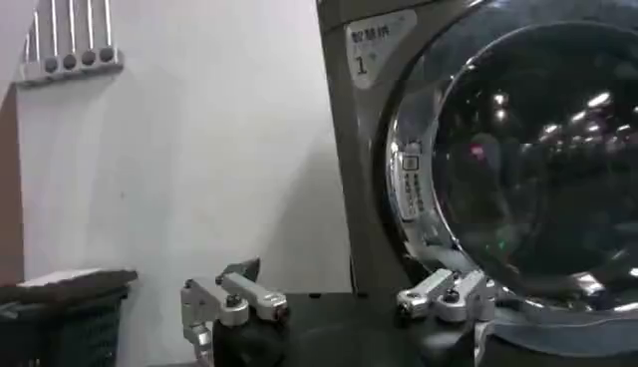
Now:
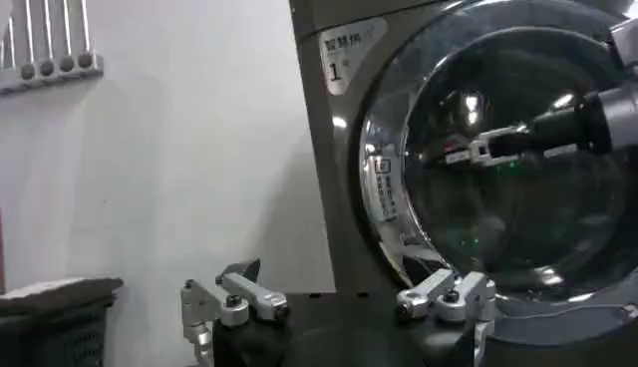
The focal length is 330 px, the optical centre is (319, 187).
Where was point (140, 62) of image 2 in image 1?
[159, 56]
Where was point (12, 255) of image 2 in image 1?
[32, 244]
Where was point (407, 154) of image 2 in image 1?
[434, 153]
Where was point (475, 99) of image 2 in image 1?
[507, 96]
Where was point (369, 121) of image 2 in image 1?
[395, 118]
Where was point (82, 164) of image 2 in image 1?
[100, 156]
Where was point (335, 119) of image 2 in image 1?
[360, 115]
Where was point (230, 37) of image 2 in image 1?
[249, 32]
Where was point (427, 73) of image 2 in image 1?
[456, 70]
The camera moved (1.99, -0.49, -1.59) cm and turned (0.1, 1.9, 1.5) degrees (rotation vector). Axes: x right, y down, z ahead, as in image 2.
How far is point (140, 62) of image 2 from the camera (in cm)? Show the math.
Match in image 1: (159, 56)
Lens distortion: small
Corrected for the turn = (159, 56) rotated by (-0.1, -1.9, -1.5) degrees = (142, 59)
Parallax in y = 59 - 62 = -3 px, too small to triangulate
Estimated depth: about 144.4 cm
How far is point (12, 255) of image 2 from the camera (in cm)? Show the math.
Match in image 1: (32, 244)
Lens distortion: small
Corrected for the turn = (32, 244) rotated by (-0.1, -1.9, -1.5) degrees = (14, 254)
Parallax in x = 14 - 12 = 2 px, too small to triangulate
Estimated depth: about 145.6 cm
